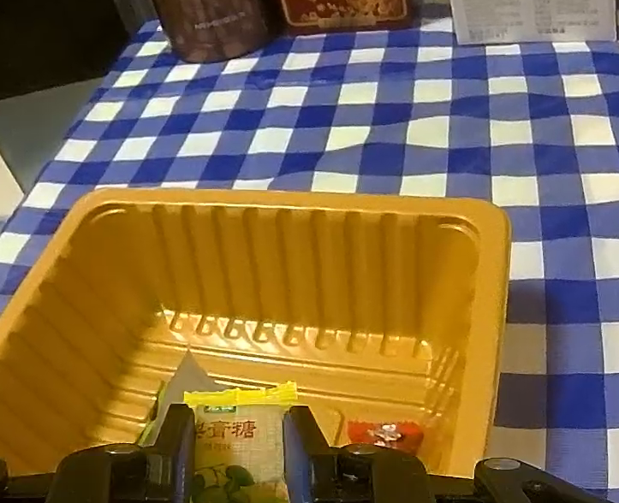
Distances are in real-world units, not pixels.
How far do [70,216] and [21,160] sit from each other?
71.3cm

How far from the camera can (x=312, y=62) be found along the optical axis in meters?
0.513

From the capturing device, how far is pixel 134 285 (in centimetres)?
33.2

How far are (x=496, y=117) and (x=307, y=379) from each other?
8.95 inches

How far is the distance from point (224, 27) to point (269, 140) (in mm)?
151

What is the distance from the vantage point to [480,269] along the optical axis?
243mm

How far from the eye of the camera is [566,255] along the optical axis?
318mm

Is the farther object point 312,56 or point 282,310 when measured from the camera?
point 312,56

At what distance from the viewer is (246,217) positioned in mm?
298

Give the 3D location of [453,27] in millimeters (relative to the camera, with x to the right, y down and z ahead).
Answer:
(121, -182, 494)

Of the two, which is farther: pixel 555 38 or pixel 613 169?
pixel 555 38

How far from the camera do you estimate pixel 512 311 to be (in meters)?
0.303

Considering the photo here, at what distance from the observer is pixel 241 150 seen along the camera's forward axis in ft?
1.458

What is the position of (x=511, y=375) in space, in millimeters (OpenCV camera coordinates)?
(93, 56, 278)

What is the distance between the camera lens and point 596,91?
411 millimetres

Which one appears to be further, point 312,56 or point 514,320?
point 312,56

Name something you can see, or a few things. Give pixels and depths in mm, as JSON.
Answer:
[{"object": "yellow-green candy packet", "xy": [235, 462], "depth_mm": 129}]

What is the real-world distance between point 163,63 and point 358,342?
0.380 metres
